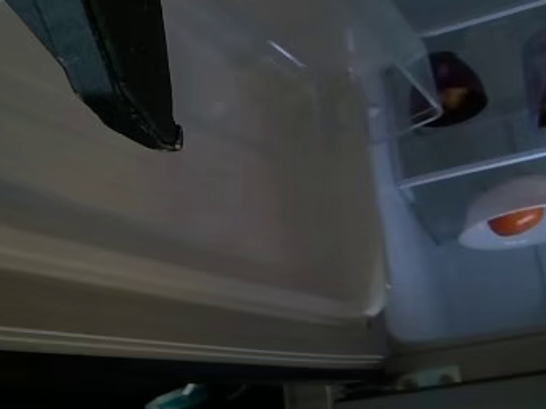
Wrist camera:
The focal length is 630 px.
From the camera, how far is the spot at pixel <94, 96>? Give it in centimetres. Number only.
8.7
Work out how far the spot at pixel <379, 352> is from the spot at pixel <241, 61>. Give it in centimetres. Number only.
22.5
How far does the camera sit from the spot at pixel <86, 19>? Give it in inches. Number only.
2.9
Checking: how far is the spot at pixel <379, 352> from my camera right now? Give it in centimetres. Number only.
45.1
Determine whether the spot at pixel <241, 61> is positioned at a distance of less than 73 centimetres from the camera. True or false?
true
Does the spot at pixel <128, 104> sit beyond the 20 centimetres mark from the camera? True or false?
false
